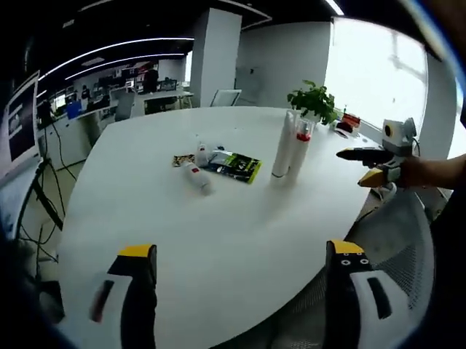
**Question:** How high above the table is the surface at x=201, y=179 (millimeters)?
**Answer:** 26 mm.

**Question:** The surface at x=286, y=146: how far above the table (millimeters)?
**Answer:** 112 mm.

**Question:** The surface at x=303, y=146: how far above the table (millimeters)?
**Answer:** 108 mm.

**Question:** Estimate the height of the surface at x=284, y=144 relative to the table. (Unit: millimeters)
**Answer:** 116 mm.

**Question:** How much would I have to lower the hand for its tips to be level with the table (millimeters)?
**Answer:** 116 mm.

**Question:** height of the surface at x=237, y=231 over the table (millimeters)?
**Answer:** 0 mm.

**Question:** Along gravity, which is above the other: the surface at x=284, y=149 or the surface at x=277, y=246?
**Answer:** The surface at x=284, y=149.

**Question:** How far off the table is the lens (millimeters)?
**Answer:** 228 mm.

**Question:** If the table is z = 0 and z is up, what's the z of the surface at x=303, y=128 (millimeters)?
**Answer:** 149 mm.

